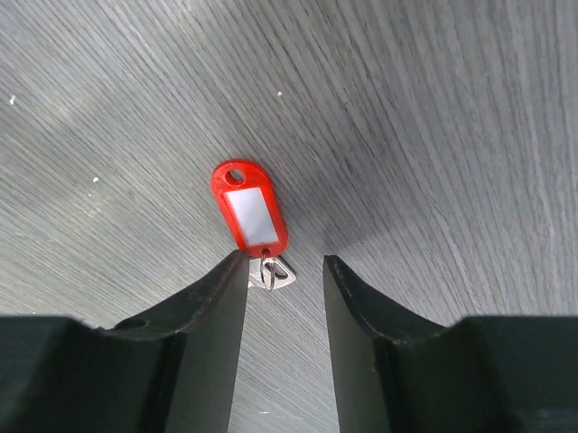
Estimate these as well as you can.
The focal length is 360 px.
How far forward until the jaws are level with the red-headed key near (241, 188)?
0.4 in
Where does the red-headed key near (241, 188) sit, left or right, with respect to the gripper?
Left
